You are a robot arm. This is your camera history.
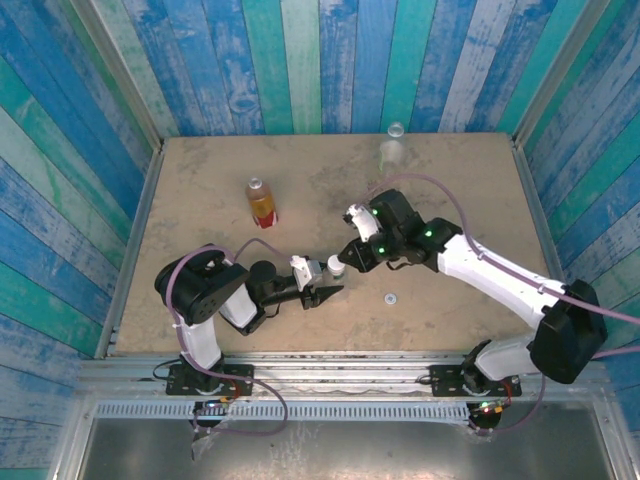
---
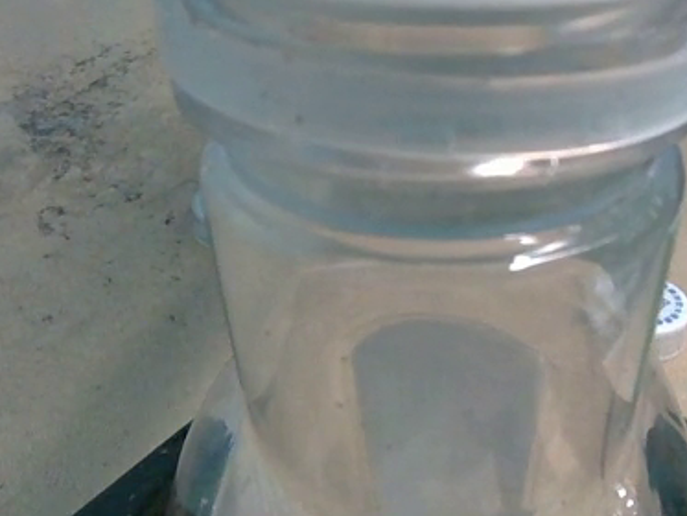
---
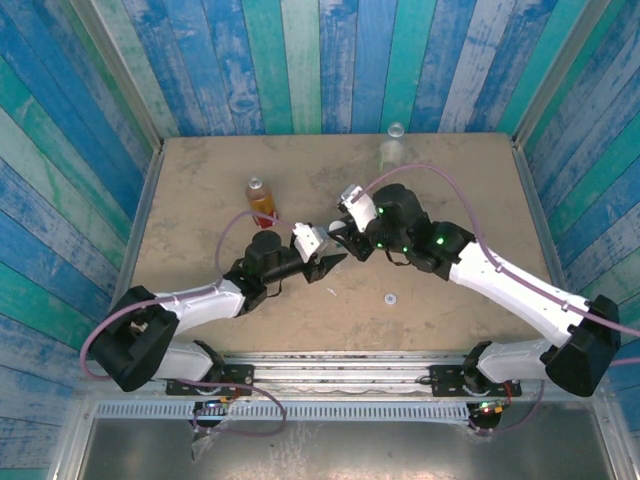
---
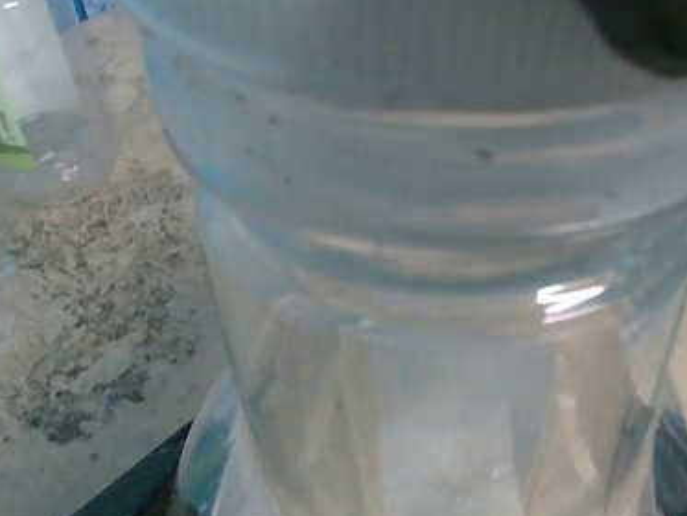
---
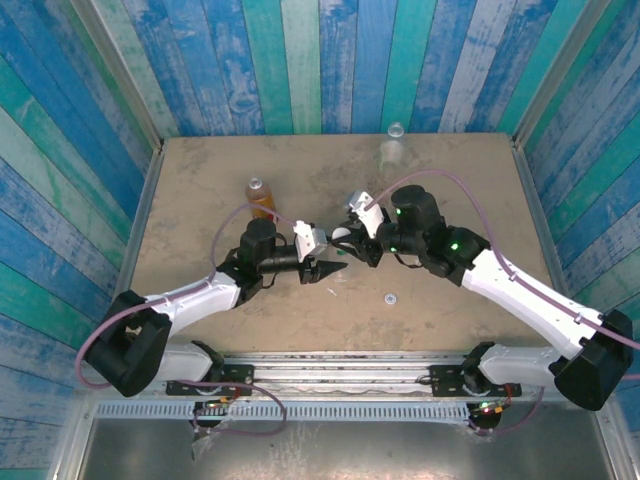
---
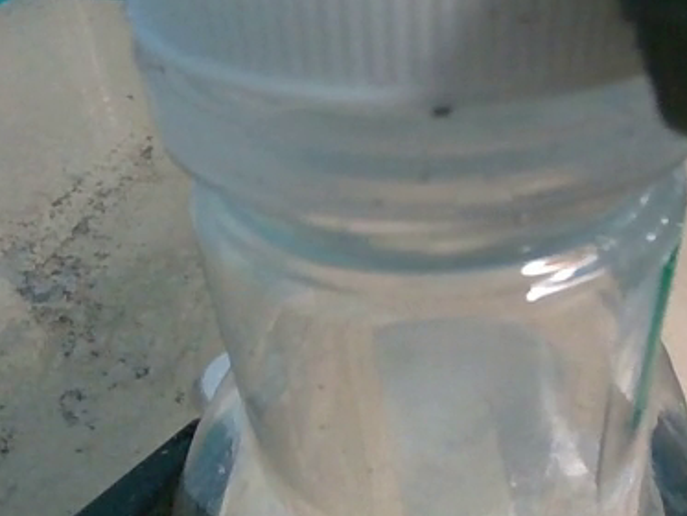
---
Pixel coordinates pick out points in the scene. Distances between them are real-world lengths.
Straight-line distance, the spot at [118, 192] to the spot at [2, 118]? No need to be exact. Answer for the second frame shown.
0.11 metres
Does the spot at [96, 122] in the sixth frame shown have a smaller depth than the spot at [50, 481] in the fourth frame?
No
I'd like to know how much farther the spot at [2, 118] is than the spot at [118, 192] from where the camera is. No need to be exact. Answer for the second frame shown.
0.06 metres
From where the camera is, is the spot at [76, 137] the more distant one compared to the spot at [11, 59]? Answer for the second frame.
No
